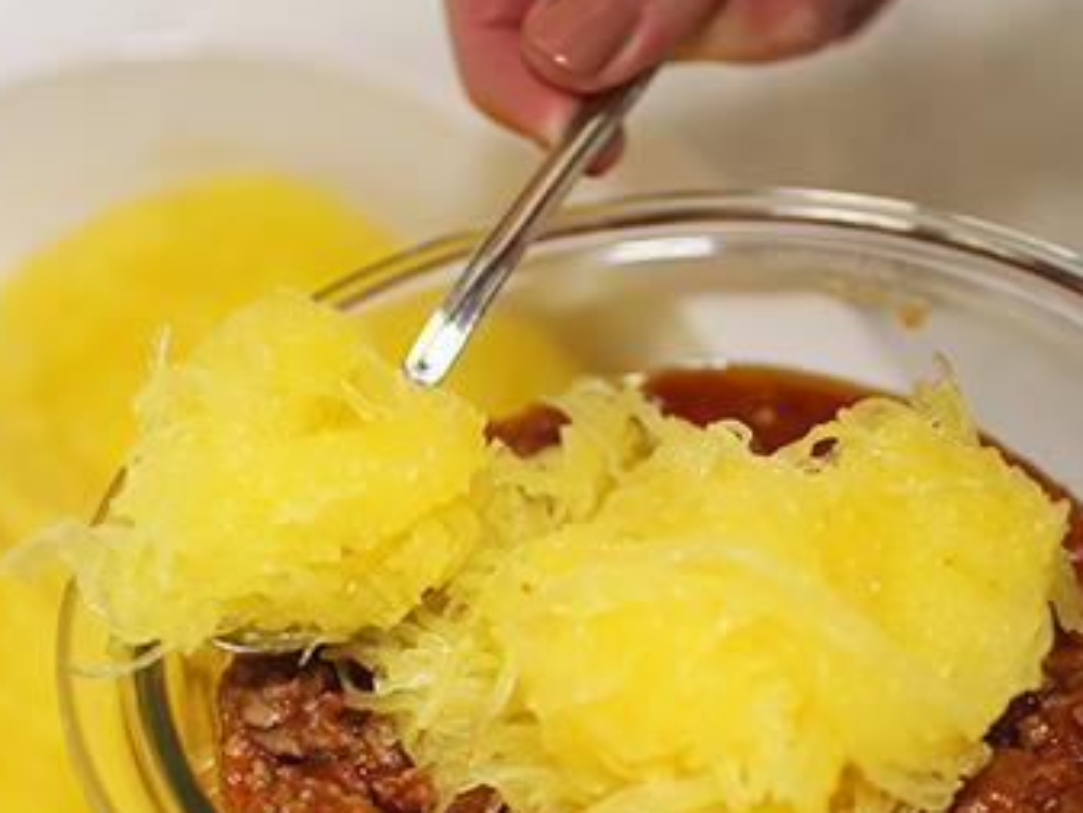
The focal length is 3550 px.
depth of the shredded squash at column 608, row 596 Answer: approx. 0.501m
